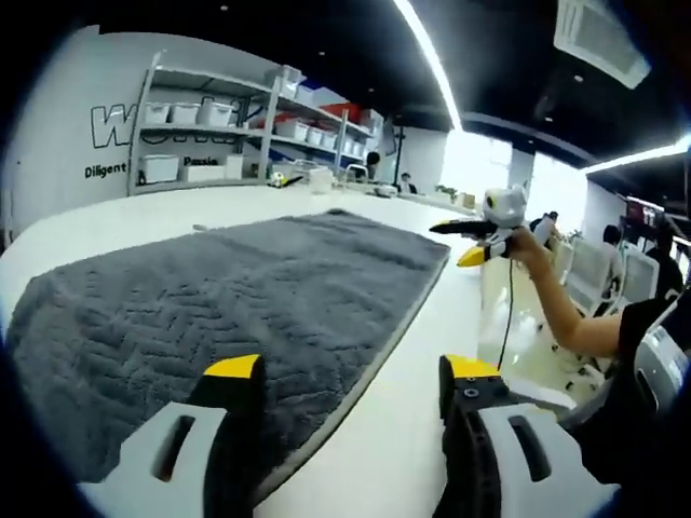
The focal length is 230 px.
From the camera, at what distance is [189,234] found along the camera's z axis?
0.967 ft

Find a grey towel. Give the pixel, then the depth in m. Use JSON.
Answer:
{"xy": [216, 291], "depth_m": 0.176}

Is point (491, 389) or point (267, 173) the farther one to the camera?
point (267, 173)

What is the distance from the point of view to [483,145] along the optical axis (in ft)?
14.709

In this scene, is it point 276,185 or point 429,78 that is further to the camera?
point 429,78

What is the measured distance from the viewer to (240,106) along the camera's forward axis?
2307mm

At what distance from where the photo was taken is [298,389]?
0.109m

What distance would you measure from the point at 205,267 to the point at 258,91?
2.785 m

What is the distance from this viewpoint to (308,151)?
367.3 centimetres

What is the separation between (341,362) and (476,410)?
9.0 centimetres

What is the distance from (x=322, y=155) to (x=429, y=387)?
428.7cm

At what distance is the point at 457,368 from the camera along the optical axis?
9.5 cm

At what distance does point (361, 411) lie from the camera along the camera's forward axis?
0.347 feet

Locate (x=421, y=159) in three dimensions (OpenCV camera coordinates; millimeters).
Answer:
(1918, -2632, 5544)

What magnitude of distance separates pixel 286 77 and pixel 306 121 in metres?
1.283

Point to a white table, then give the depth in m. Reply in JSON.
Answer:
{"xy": [410, 389], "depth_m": 0.124}

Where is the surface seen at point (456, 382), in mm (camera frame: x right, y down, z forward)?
(48, 56, 84)

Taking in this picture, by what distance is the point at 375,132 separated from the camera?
453.1 cm

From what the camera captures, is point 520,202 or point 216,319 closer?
point 216,319
